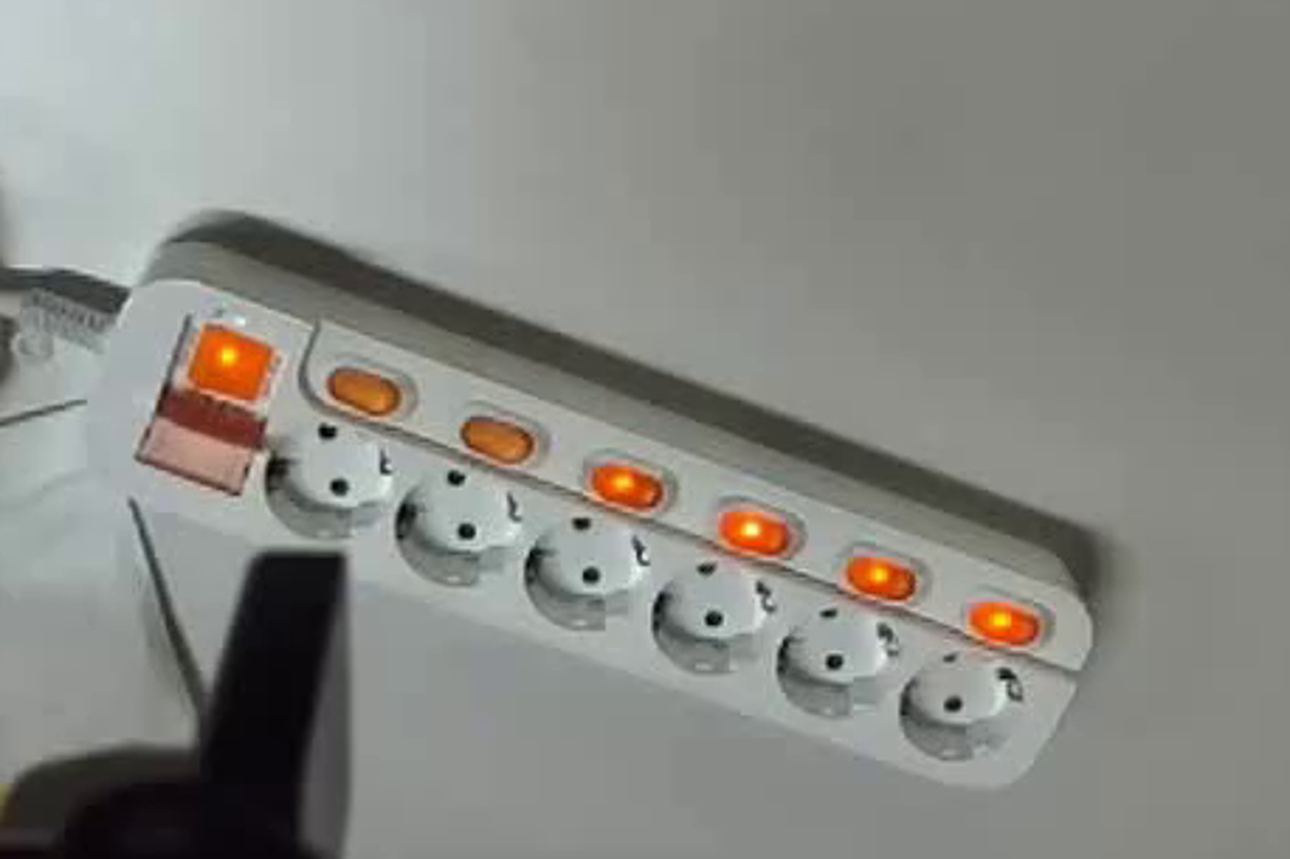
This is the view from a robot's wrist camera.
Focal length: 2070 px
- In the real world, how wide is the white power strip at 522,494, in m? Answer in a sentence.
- The span of the white power strip at 522,494 from edge to edge is 0.08 m.
